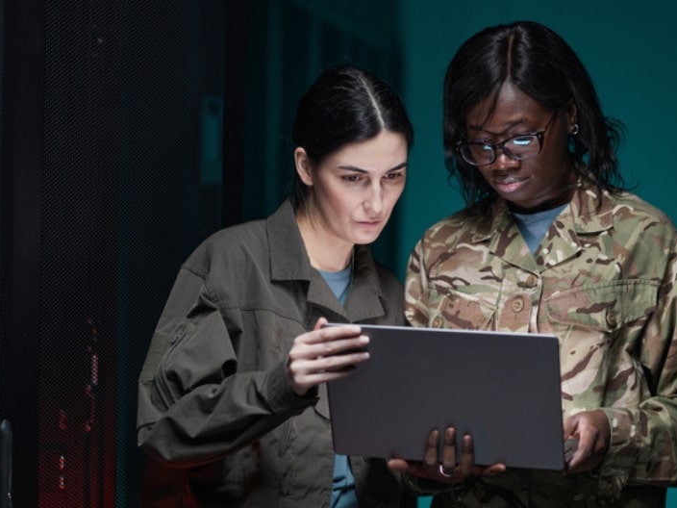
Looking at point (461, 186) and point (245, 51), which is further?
point (245, 51)

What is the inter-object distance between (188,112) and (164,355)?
0.78 meters

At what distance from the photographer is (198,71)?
278cm

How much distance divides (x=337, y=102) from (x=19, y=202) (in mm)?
621

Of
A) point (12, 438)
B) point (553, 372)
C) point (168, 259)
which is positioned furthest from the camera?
point (168, 259)

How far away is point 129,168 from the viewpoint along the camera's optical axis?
249 centimetres

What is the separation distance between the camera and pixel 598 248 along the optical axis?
2034 mm

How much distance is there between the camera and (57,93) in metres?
2.24

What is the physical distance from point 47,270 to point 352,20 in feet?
4.38

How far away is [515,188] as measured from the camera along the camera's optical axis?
6.71 ft

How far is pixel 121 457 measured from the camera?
252 centimetres

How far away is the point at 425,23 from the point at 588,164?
1.22 meters

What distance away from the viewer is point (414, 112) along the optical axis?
3241mm

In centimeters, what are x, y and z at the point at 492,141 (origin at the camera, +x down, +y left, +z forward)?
(-19, -27, 203)

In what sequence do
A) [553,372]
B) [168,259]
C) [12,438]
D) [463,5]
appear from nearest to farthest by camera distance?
[553,372], [12,438], [168,259], [463,5]

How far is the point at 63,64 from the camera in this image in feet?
7.40

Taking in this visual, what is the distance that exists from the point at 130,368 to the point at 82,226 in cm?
38

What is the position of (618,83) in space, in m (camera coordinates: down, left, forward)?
(-0.44, -0.72, 3.01)

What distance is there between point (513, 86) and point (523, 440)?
0.61 meters

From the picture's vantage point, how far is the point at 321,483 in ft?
7.09

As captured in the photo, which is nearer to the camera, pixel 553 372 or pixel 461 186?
pixel 553 372

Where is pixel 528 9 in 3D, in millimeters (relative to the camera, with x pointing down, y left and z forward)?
(-641, -498, 3075)

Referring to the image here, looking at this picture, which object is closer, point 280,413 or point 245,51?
point 280,413
